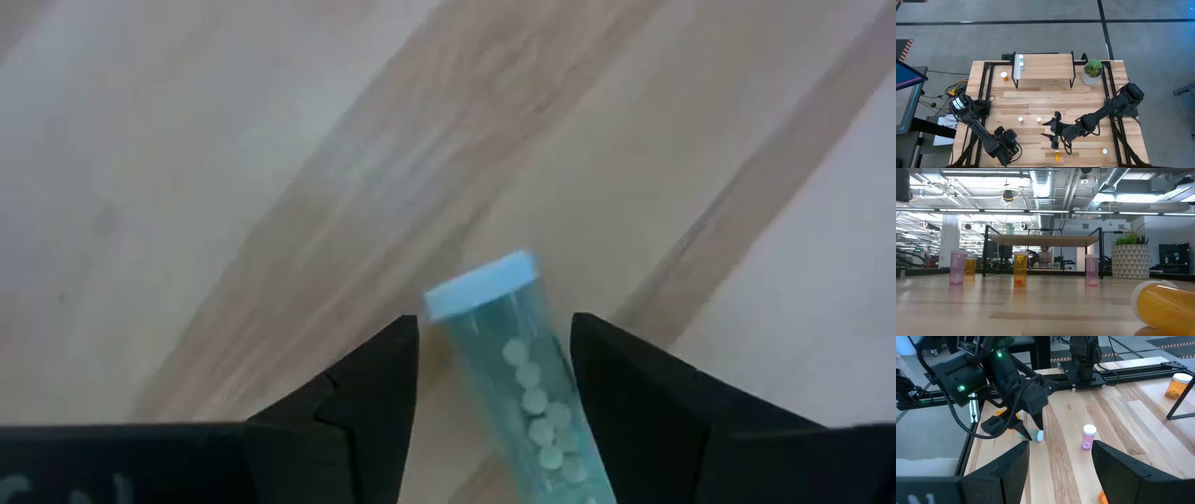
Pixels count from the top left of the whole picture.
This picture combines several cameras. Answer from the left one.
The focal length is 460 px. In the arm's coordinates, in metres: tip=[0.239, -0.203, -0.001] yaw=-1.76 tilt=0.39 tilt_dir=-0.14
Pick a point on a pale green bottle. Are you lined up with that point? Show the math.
Pale green bottle: pixel (525, 379)
Where the gripper would land: (492, 330)
Error right in the image ~ 0.008 m
Error up in the image ~ -0.012 m
Image right, in the arm's axes = (cos(yaw), sin(yaw)) = (cos(-1.76), sin(-1.76)) = (-0.188, -0.982)
Image up, in the arm's axes = (-sin(yaw), cos(yaw)) = (0.982, -0.188)
Move = error right * image right + error up * image up = 0.008 * (-0.188, -0.982) + (-0.012) * (0.982, -0.188) = (-0.013, -0.006) m
Goal = tip + move = (0.239, -0.203) + (-0.013, -0.006) = (0.226, -0.209) m
Length of the move = sqrt((-0.013)**2 + (-0.006)**2) = 0.014 m
Lined up (within 0.02 m)? 0.014 < 0.02, so yes
